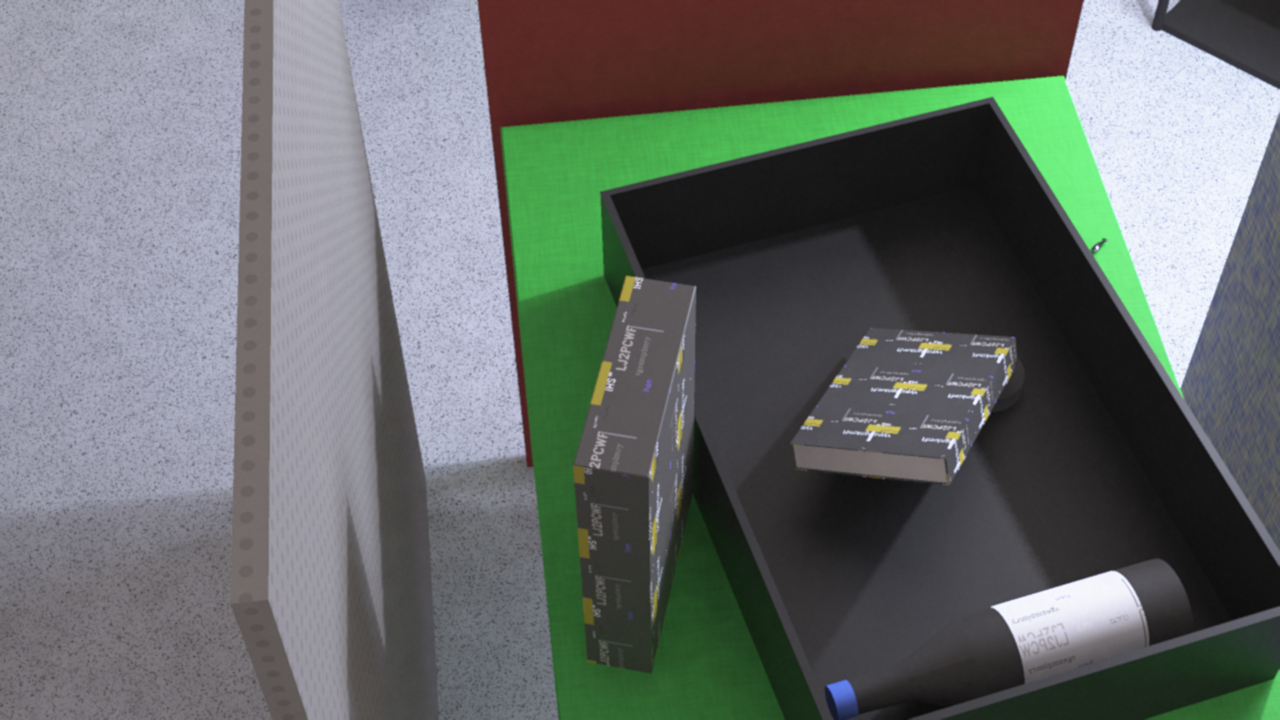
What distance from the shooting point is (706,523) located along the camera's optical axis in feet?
5.376

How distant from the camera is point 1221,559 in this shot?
5.137 feet

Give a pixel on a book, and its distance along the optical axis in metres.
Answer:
[906,405], 1.613 metres

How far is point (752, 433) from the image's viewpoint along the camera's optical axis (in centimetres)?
170.2

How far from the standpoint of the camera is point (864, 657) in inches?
61.32

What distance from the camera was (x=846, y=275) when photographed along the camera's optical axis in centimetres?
181.8

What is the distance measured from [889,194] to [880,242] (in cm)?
5.2

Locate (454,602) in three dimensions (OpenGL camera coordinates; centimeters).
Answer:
(-23.5, -30.7, -234.8)

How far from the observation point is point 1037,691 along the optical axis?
4.624ft

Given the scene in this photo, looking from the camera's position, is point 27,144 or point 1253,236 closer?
point 1253,236

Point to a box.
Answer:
(636, 472)

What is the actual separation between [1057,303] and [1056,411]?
0.113 m

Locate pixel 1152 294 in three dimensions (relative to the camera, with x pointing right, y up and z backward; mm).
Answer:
(732, 94, -2647)

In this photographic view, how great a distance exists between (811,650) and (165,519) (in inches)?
45.66

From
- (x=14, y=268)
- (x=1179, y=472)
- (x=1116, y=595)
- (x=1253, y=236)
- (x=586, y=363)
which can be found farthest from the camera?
(x=14, y=268)

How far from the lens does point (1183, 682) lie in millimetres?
1487

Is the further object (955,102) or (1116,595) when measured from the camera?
(955,102)

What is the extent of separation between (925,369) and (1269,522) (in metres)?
0.790

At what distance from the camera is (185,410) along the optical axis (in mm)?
2541
